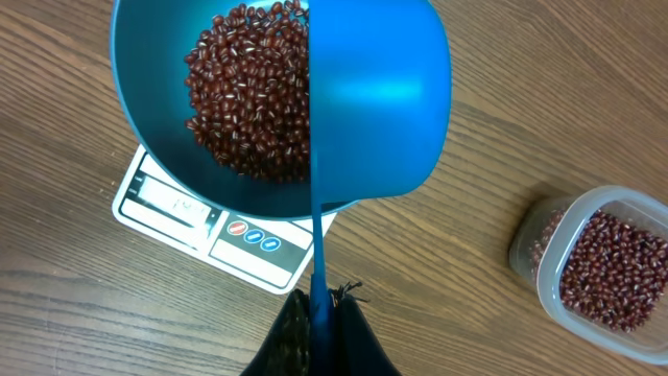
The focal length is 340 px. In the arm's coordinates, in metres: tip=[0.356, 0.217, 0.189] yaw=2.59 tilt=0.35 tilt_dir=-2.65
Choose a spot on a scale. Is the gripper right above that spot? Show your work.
Scale: pixel (258, 249)
Spot straight below the gripper: (330, 310)
Gap right in the image ≈ -0.026 m
Gap up in the image ≈ -0.037 m (measured parallel to the ground, though from here the point appears above the landing spot)
Image right, in the arm's axes = (cos(yaw), sin(yaw)) = (cos(2.59), sin(2.59)) = (-0.852, 0.524)
Image up, in the arm's axes = (-sin(yaw), cos(yaw)) = (-0.524, -0.852)
Move = gap right · image right + gap up · image up = -0.026 · (-0.852, 0.524) + (-0.037) · (-0.524, -0.852) = (0.042, 0.018) m
Target = tip + move = (0.356, 0.217) + (0.042, 0.018) = (0.398, 0.235) m
Distance to move = √(0.042² + 0.018²) = 0.046 m
Lined up (within 0.02 m)? 0.046 ≥ 0.02, so no
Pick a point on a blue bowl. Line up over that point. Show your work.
Blue bowl: pixel (157, 26)
Spot straight below the gripper: (330, 310)
Gap right in the image ≈ -0.078 m
Gap up in the image ≈ 0.111 m
Image right, in the arm's axes = (cos(yaw), sin(yaw)) = (cos(2.59), sin(2.59)) = (-0.852, 0.524)
Image up, in the arm's axes = (-sin(yaw), cos(yaw)) = (-0.524, -0.852)
Move = gap right · image right + gap up · image up = -0.078 · (-0.852, 0.524) + 0.111 · (-0.524, -0.852) = (0.008, -0.135) m
Target = tip + move = (0.356, 0.217) + (0.008, -0.135) = (0.364, 0.082) m
Distance to move = √(0.008² + (-0.135)²) = 0.135 m
Lined up already (within 0.02 m)? 0.135 ≥ 0.02, so no
